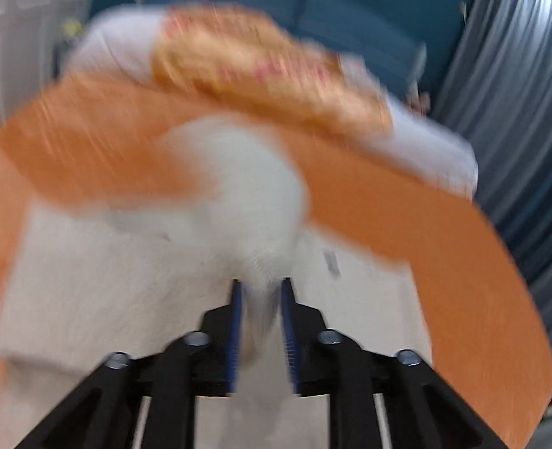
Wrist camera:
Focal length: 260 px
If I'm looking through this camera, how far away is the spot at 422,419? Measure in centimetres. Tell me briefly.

About 4.5 centimetres from the camera.

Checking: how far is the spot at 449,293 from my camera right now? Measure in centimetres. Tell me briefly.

Close to 43.0 centimetres.

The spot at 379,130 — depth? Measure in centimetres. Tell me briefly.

It's 73.1 centimetres away.

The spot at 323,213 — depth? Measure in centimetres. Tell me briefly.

Its depth is about 45.2 centimetres.

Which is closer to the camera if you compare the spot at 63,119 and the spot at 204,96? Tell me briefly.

Pretty sure it's the spot at 63,119.

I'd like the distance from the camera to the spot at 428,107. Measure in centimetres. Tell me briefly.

The spot at 428,107 sits about 167.6 centimetres away.

